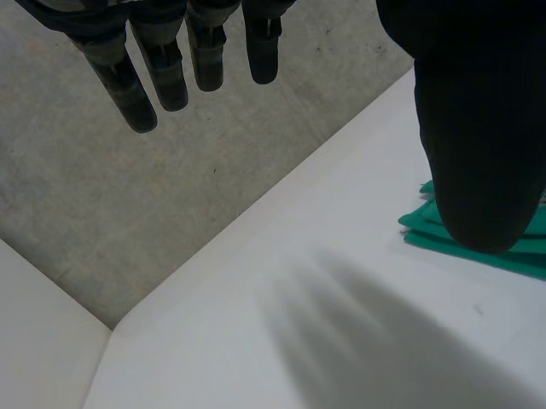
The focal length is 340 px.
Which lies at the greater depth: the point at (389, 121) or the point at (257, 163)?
the point at (257, 163)

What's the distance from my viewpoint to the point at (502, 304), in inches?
7.1 inches

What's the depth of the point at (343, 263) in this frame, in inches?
12.2 inches

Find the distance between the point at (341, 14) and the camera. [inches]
25.6 inches

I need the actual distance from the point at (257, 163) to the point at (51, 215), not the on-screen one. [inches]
15.1 inches

